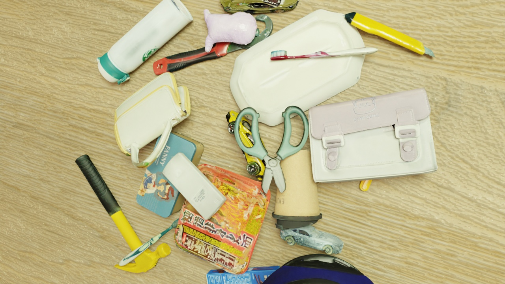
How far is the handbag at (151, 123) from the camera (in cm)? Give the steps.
Edges: (121, 150), (185, 86)
Actual span parallel to the image plane ≈ 17.9 cm
Span in the image = sqrt((185 - 121)^2 + (150 - 86)^2) = 91 px
Focal length ≈ 360 px
Distance from the camera = focal length * actual span / span in the image = 360 * 17.9 / 91 = 70.8 cm
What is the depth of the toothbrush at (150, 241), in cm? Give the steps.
Edges: (119, 265), (178, 221)
Actual span parallel to the image plane ≈ 15.6 cm
Span in the image = sqrt((178 - 119)^2 + (265 - 221)^2) = 74 px
Distance from the camera = focal length * actual span / span in the image = 360 * 15.6 / 74 = 75.9 cm
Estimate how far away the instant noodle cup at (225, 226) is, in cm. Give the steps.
Edges: (236, 173), (206, 260)
Actual span parallel to the image plane ≈ 18.4 cm
Span in the image = sqrt((236 - 206)^2 + (260 - 173)^2) = 92 px
Distance from the camera = focal length * actual span / span in the image = 360 * 18.4 / 92 = 72.0 cm
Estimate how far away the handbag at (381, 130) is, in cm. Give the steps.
Edges: (309, 144), (431, 129)
Actual span parallel to the image plane ≈ 21.3 cm
Span in the image = sqrt((431 - 309)^2 + (144 - 129)^2) = 123 px
Distance from the camera = focal length * actual span / span in the image = 360 * 21.3 / 123 = 62.3 cm
